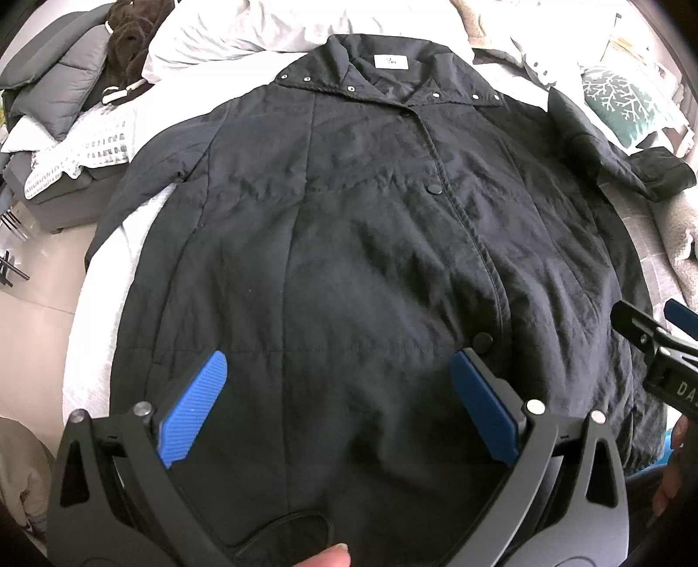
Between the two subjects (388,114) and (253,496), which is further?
(388,114)

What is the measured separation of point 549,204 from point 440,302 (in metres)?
0.210

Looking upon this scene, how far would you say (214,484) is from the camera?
4.92 inches

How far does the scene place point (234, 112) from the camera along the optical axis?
34.8cm

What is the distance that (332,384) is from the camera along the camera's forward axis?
0.158 m

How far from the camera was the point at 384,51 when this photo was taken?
34.6cm

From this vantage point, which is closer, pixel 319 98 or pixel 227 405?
pixel 227 405

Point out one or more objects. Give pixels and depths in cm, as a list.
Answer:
- long black padded coat (358, 244): 21.1 cm

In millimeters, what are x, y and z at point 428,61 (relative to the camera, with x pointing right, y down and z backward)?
(160, -399, -347)

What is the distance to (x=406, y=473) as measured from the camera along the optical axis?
126mm

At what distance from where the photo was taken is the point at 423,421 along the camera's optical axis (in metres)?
0.145

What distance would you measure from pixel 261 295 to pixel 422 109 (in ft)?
1.099

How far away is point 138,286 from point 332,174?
22.9cm

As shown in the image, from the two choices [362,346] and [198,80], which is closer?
[362,346]

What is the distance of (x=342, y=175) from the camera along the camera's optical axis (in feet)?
0.860

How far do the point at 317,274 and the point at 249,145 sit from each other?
21.9cm

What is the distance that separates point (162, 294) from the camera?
20.4 centimetres

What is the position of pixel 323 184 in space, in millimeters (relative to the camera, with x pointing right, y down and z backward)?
(-17, -96, -257)
